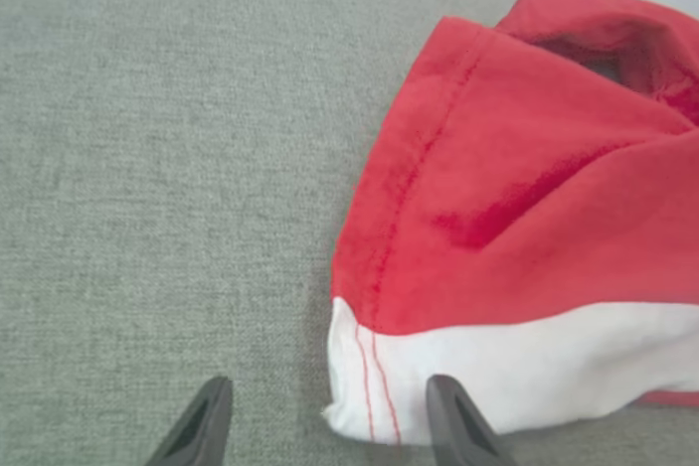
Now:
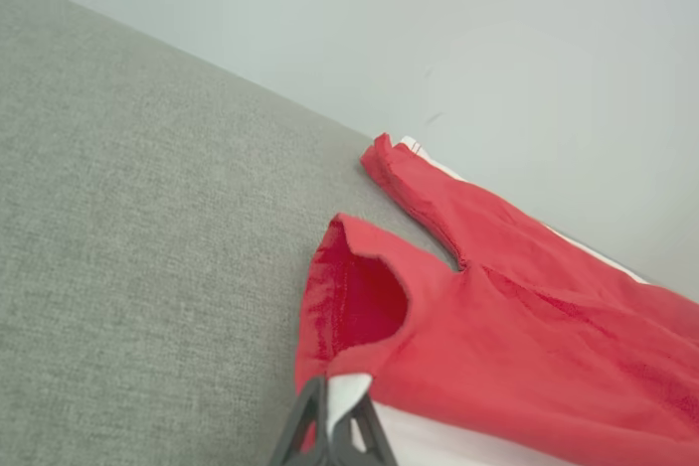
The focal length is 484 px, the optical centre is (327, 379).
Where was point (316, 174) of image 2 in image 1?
out of view
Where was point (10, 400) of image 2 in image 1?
[15, 130]
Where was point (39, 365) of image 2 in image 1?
[36, 104]
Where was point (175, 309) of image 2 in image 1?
[158, 55]
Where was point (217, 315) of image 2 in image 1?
[200, 56]
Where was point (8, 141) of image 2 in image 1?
out of view
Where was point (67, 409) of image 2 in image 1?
[66, 132]
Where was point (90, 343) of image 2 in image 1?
[80, 84]
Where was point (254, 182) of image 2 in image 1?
out of view
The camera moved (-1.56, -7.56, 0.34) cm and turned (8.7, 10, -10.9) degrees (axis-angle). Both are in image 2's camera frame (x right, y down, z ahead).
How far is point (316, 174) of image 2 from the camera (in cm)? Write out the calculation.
In image 1: out of view, so can't triangulate
Depth ≈ 27.6 cm
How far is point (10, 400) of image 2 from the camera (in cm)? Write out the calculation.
In image 1: (15, 130)
Lens distortion: too large to triangulate
Depth ≈ 12.5 cm
